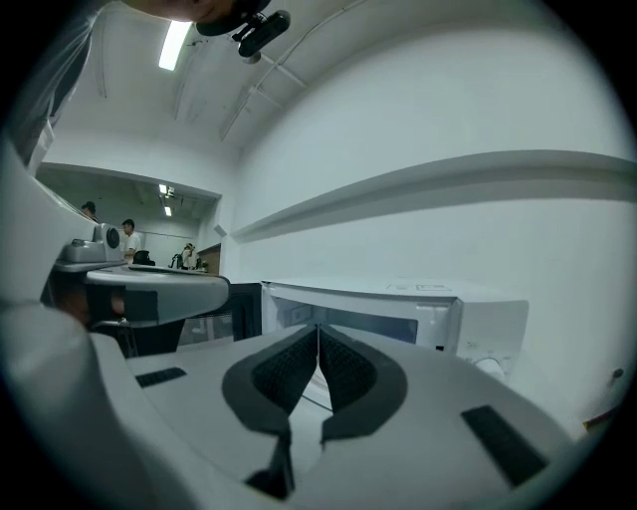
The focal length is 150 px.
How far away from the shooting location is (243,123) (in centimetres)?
163.1

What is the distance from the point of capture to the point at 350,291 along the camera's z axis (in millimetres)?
196

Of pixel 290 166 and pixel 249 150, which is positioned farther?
pixel 249 150

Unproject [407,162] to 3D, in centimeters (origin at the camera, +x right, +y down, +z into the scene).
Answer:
(38.4, -39.2, 53.9)

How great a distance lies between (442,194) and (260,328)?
2.838ft

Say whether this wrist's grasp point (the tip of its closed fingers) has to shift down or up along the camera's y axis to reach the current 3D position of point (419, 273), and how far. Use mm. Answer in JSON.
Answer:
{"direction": "down", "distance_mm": 40}

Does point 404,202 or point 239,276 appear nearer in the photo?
point 404,202

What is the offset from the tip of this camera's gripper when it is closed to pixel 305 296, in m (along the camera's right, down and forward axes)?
(-0.016, 0.019, 0.138)

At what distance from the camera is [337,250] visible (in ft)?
3.07

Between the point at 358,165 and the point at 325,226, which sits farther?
the point at 325,226

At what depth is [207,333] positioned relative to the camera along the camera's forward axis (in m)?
0.22

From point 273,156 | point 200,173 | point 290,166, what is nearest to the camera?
point 290,166

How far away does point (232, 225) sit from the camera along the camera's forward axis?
1.96 m

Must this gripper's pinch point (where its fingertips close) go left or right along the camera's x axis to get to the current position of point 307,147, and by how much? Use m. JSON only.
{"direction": "left", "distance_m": 0.084}

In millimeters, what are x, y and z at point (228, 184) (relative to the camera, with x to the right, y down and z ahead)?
(-1440, -1088, 2059)

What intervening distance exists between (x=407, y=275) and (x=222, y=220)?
2.35m

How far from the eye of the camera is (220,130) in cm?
188.9

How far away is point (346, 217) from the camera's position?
91.1 centimetres

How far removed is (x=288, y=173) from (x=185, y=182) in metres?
1.84

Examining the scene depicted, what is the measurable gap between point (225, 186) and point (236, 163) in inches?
19.01

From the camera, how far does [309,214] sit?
3.717 feet

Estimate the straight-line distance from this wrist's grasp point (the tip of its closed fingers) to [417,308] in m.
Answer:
0.13

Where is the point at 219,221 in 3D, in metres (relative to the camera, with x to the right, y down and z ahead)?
(-1.459, -0.463, 1.946)

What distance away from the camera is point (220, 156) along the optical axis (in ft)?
6.42

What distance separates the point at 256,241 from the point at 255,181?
700mm

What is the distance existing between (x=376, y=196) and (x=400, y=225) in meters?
0.22

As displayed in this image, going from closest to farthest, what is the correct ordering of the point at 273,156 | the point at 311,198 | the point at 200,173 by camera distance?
the point at 311,198
the point at 273,156
the point at 200,173
